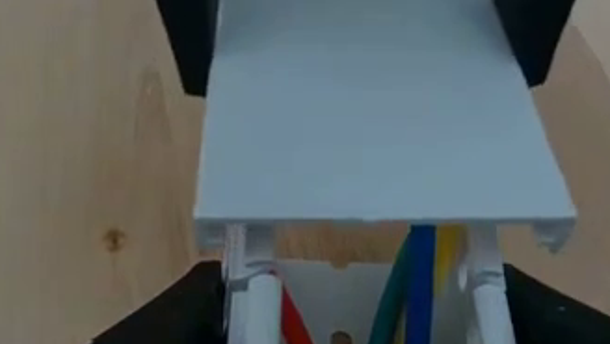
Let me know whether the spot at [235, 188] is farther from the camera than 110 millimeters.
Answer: no
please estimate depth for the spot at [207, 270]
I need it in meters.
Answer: 0.102 meters
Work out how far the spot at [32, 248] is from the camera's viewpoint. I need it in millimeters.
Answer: 147 millimeters
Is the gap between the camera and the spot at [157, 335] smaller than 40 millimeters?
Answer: no
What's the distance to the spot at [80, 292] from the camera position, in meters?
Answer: 0.142 meters
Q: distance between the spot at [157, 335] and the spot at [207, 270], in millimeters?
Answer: 26 millimeters
